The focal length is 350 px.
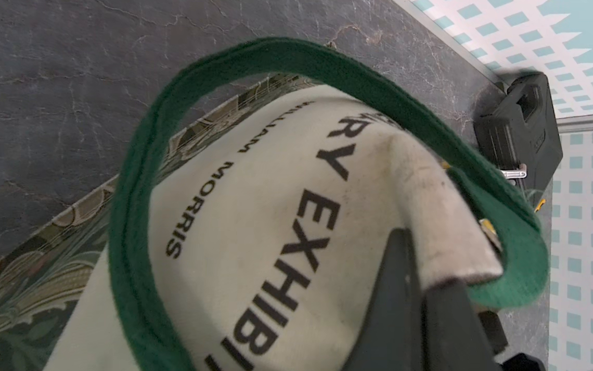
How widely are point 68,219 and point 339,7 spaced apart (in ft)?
1.055

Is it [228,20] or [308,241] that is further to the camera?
[228,20]

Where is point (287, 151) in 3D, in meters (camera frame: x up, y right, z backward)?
(0.011, -0.002, -0.119)

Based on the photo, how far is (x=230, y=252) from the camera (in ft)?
0.362

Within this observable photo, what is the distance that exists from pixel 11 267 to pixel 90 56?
0.437 feet

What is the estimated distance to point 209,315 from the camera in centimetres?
10.6

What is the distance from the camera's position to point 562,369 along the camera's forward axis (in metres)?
0.727

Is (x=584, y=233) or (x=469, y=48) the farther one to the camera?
(x=584, y=233)

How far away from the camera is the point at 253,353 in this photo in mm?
98

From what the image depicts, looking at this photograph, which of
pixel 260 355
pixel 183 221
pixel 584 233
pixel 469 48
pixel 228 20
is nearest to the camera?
pixel 260 355

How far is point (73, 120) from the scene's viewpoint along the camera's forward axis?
263 millimetres

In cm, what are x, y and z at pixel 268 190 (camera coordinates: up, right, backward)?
(-0.1, -0.8, -11.4)

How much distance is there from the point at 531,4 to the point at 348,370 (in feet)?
1.675

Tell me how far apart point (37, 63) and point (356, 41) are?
0.299 meters

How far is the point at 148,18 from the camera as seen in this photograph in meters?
0.284

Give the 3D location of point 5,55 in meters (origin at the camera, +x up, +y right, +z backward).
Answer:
(0.077, -0.177, -0.244)

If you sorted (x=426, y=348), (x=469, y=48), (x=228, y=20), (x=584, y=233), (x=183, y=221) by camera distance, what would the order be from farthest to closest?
1. (x=584, y=233)
2. (x=469, y=48)
3. (x=228, y=20)
4. (x=183, y=221)
5. (x=426, y=348)

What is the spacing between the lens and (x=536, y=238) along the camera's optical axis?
9.3 centimetres

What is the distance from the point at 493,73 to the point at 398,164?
596 millimetres

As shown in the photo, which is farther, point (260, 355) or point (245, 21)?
point (245, 21)

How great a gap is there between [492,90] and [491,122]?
113 mm

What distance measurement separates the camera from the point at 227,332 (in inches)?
4.05

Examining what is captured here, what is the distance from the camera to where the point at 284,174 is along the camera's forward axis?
115mm
